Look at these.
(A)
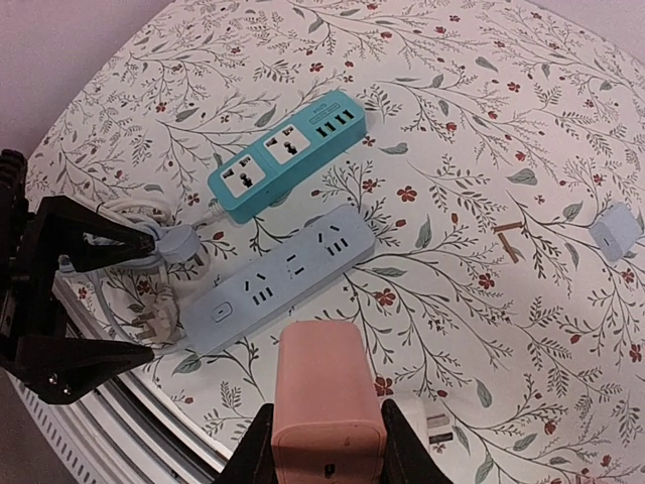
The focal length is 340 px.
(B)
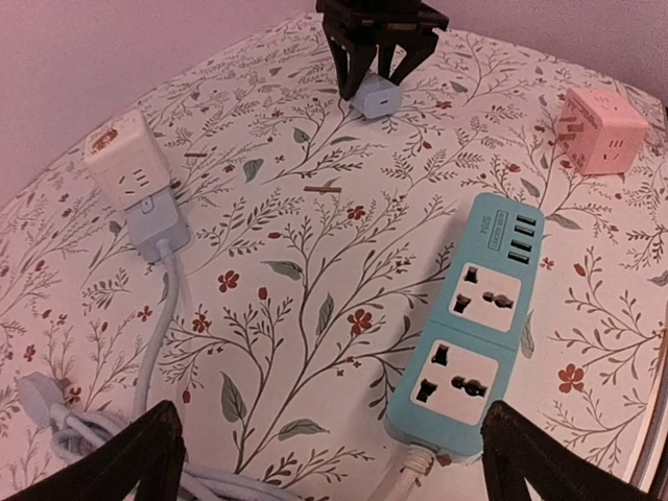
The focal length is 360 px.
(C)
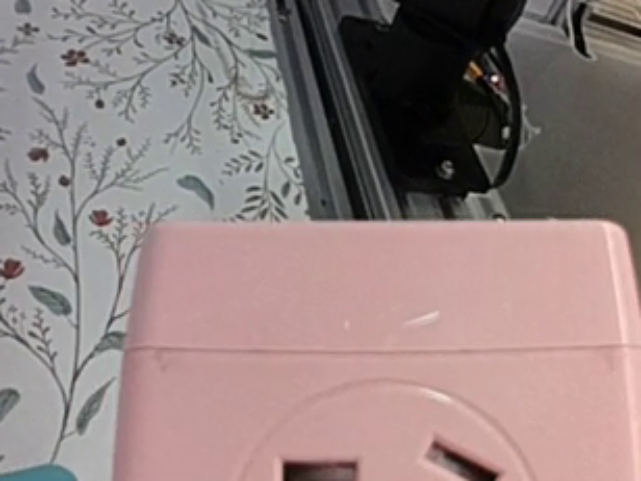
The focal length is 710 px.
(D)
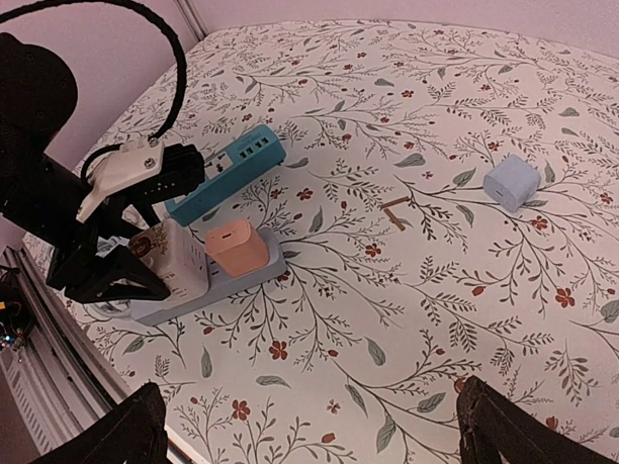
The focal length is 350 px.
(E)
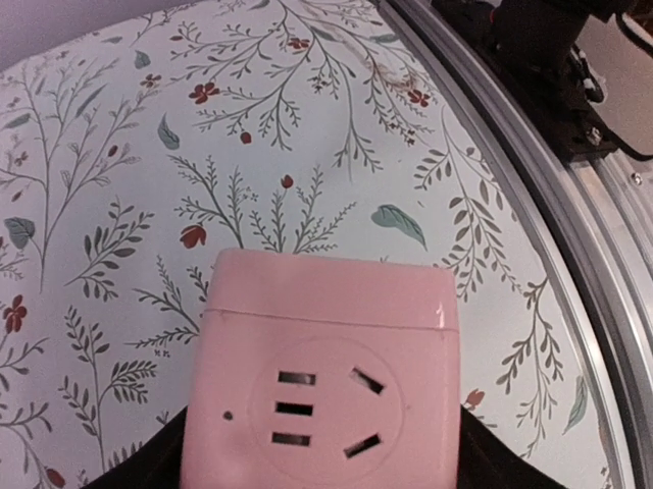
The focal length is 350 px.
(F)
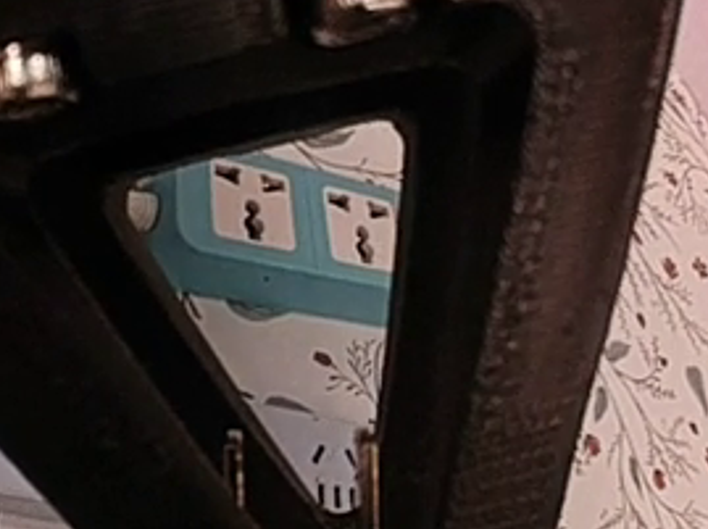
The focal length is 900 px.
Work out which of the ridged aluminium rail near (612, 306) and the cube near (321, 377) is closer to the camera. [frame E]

The cube is the nearer one.

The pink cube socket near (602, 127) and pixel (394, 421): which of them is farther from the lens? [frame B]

The pink cube socket near (602, 127) sits farther back.

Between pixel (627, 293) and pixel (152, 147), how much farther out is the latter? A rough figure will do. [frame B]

By about 6 cm.

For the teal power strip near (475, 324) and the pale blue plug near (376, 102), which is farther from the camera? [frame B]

The pale blue plug is farther.

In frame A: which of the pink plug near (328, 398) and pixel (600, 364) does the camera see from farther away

Pixel (600, 364), by depth.

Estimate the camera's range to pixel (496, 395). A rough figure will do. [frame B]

That's 14 cm.

